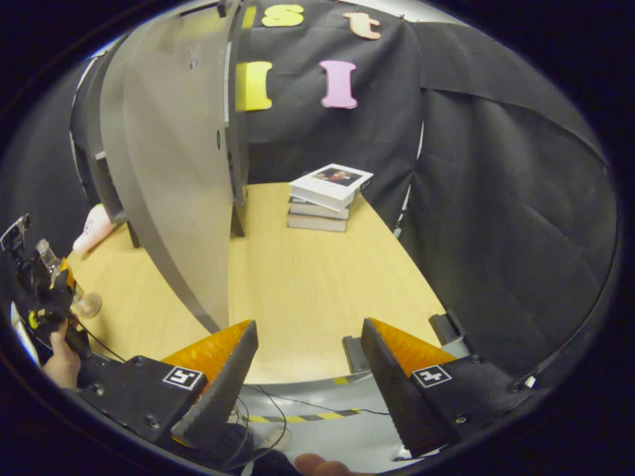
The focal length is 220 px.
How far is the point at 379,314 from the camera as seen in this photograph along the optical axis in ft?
1.13

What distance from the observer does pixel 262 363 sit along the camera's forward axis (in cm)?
25.8

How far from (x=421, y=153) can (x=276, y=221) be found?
78.2cm

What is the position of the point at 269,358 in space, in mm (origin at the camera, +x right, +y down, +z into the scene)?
(-70, 209, 267)

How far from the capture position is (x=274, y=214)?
1.879 ft

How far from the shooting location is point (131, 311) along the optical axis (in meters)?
0.27

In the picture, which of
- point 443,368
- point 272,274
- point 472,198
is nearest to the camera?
point 443,368

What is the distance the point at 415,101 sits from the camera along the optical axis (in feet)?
2.31

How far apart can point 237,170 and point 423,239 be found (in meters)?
0.92

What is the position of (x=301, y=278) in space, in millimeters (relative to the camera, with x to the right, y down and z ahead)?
(-30, 91, 409)

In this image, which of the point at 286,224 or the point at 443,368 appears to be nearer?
the point at 443,368

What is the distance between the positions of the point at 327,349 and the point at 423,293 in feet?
0.76

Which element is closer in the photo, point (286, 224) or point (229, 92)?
point (229, 92)

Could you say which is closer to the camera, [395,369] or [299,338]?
[395,369]

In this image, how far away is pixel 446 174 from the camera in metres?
0.76

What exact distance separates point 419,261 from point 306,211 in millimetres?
784

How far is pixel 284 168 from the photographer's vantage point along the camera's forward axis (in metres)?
0.78

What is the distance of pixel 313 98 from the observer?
65.9cm

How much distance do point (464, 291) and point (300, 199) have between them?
0.87 metres

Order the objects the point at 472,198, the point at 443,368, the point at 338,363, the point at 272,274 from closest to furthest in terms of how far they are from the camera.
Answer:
the point at 443,368 < the point at 338,363 < the point at 272,274 < the point at 472,198

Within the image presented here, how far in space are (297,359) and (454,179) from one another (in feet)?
3.01

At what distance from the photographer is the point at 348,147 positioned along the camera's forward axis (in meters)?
0.80

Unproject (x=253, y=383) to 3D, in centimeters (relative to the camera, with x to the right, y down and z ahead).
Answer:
(-8.9, 24.1, 22.8)
